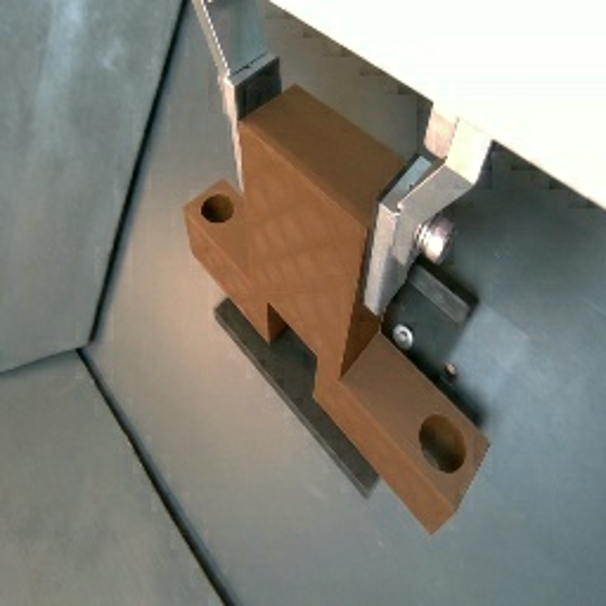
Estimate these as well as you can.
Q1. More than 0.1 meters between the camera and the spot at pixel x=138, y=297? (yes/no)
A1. Yes.

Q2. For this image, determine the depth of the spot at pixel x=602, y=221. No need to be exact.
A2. Around 0.16 meters.

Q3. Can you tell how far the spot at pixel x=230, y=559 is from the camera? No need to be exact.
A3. Around 0.28 meters.

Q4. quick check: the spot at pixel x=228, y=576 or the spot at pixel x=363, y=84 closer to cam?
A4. The spot at pixel x=363, y=84.

